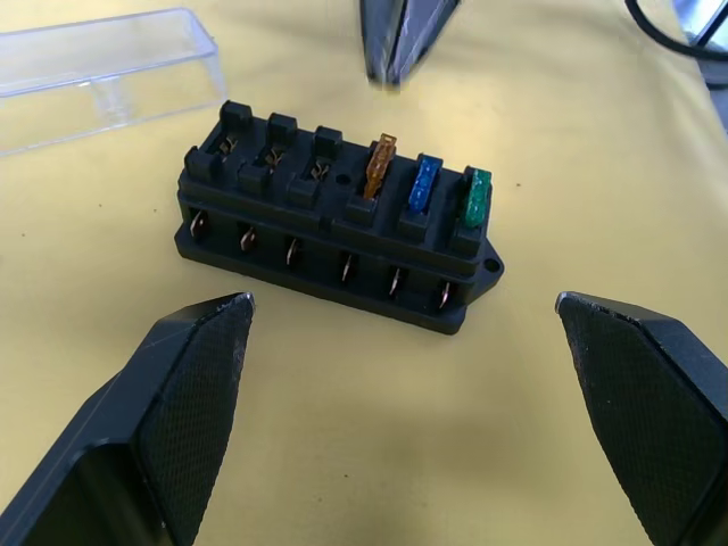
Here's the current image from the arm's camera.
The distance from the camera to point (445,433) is 5 inches.
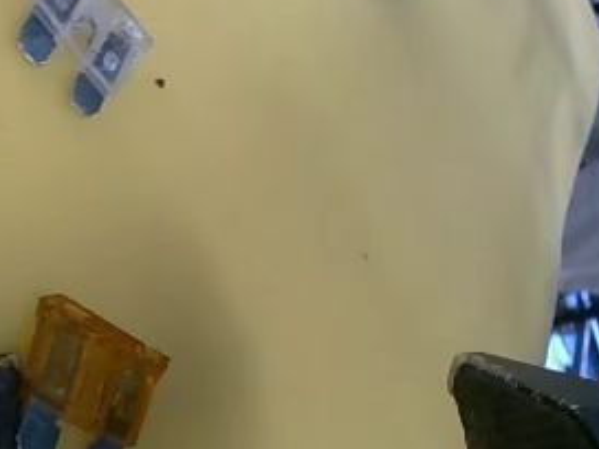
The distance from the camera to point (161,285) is 5 inches.
